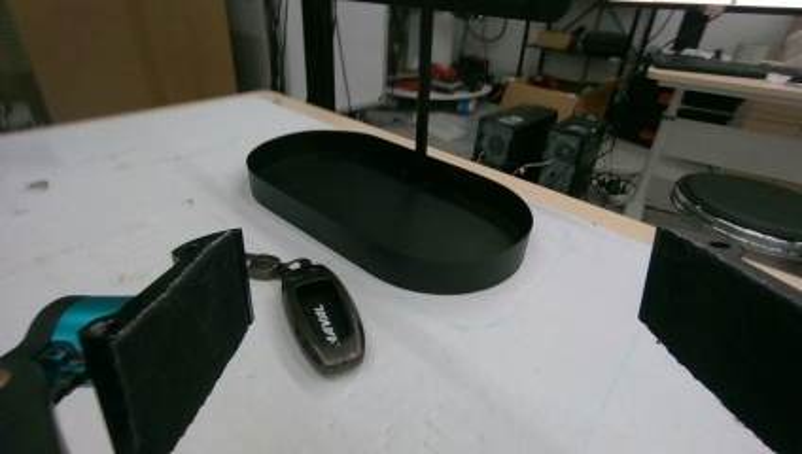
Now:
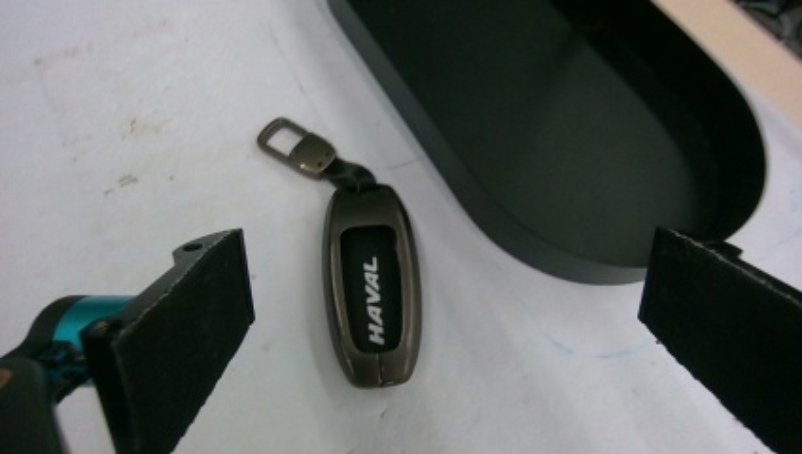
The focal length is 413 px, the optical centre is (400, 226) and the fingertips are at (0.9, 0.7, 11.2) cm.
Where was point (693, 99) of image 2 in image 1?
[490, 202]
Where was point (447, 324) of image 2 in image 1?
[381, 333]
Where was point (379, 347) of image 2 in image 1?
[338, 341]
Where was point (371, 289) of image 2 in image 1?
[322, 319]
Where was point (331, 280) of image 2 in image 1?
[294, 315]
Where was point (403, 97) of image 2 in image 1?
[318, 224]
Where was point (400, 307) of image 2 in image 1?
[345, 317]
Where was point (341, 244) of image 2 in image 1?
[296, 295]
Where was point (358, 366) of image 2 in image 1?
[325, 350]
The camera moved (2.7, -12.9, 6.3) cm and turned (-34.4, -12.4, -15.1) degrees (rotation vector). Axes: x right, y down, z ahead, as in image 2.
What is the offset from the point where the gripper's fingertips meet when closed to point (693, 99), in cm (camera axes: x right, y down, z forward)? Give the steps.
In image 1: (490, 202)
Lens distortion: small
Without the rotation = (490, 202) rotated by (34.4, 12.4, 15.1) degrees = (673, -55)
Disparity in y = -55 - 99 = -154 px
Pixels from centre = -55 - 226 = -281 px
Depth = (focal length · move down - pixels from centre · move ahead) / disparity = (413 · (-12.9) - (-281) · 6.3) / (-154) = (-5327.7 - (-1770.3)) / (-154) = -3557.4 / (-154) = 23.1 cm
Right of the camera ≈ 16.6 cm
Down from the camera ≈ -7.2 cm
From the fingertips = (right, down, depth) - fingertips = (16.6, -7.2, 23.1) - (0.9, 0.7, 11.2) = (15.7, -7.9, 11.9) cm
Between the fingers? no
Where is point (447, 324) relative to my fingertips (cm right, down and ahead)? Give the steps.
In image 1: (381, 333)
Lens distortion: small
Without the rotation = (381, 333) rotated by (34.4, 12.4, 15.1) degrees = (480, 82)
Disparity in y = 82 - 324 = -242 px
Pixels from centre = 82 - 226 = -144 px
Depth = (focal length · move down - pixels from centre · move ahead) / disparity = (413 · (-12.9) - (-144) · 6.3) / (-242) = (-5327.7 - (-907.2)) / (-242) = -4420.5 / (-242) = 18.3 cm
Right of the camera = (x - centre x) · depth / focal length = (447 - 400) · 18.3 / 413 = 2.1 cm
Down from the camera = (y - centre y) · depth / focal length = (324 - 226) · 18.3 / 413 = 4.3 cm
From the fingertips = (right, down, depth) - fingertips = (2.1, 4.3, 18.3) - (0.9, 0.7, 11.2) = (1.2, 3.6, 7.1) cm
Between the fingers? no
